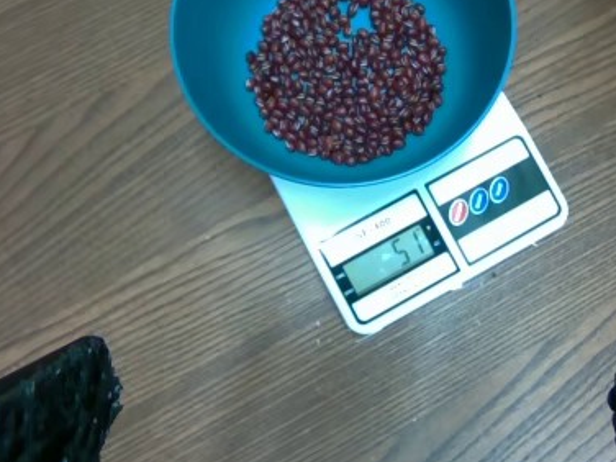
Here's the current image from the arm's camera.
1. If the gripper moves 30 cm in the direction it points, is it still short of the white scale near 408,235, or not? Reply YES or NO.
NO
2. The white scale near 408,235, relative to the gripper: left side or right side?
Right
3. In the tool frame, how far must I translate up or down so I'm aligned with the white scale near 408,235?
Down by 9.7 cm
